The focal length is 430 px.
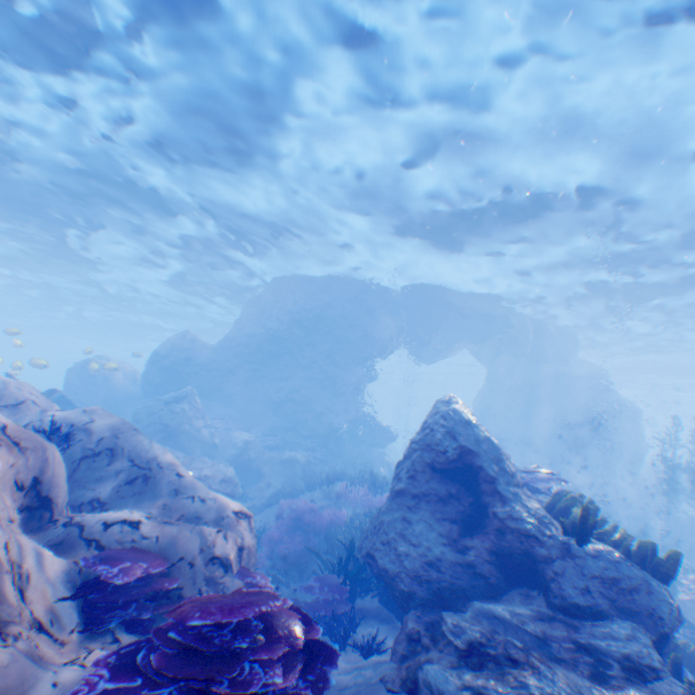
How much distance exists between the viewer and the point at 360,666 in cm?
529

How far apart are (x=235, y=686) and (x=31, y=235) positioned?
92.4 ft

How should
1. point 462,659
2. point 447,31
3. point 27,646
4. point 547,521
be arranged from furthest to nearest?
point 447,31
point 547,521
point 462,659
point 27,646

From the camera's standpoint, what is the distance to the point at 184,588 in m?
5.24

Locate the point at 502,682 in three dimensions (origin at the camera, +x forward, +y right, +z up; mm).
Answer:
(4093, 1535, -3317)

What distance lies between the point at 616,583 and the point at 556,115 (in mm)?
11351

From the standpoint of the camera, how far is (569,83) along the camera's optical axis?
10797mm

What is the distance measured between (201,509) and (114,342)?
60.0 metres

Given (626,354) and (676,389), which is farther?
(626,354)

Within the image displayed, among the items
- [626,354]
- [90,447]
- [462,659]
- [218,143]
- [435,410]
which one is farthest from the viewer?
[626,354]

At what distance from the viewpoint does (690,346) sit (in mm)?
31279

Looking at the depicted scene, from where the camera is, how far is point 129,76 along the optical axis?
12040 millimetres

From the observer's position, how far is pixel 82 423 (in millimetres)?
7727

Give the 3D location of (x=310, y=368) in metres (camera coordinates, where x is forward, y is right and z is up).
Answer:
(24.66, -2.17, -1.29)

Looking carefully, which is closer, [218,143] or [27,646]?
[27,646]

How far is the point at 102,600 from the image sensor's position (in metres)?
4.56

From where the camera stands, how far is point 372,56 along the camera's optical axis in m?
10.6

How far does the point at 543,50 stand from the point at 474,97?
184 centimetres

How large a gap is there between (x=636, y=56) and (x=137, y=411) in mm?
19546

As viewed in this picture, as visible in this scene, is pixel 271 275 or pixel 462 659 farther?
pixel 271 275

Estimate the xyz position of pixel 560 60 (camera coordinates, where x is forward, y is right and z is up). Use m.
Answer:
(10.23, 4.88, 6.54)

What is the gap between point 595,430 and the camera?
88.8 ft

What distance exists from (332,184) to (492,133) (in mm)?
5769
